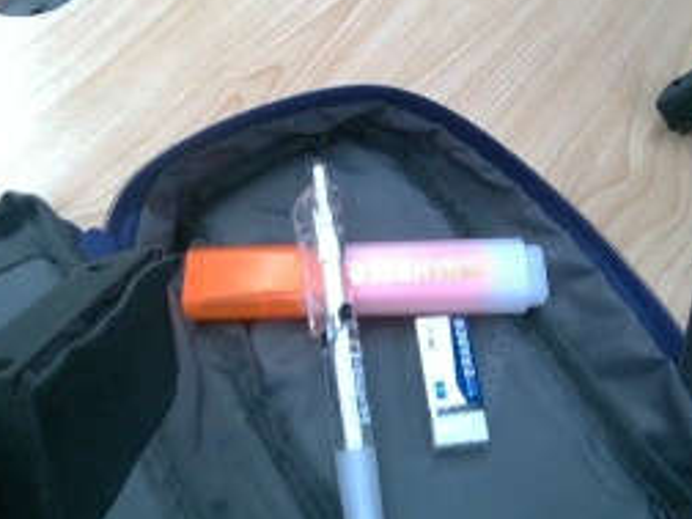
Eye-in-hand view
[request] Do you know how wide the orange cap is? Answer in a sentence.
[reply] I'd put it at 0.023 m.
[request] What's the overall length of the orange cap? Answer in a sentence.
[reply] That's around 0.040 m.
[request] What depth would a depth sensor at the camera report for the orange cap? Tell me briefly.
[reply] 0.195 m, roughly.
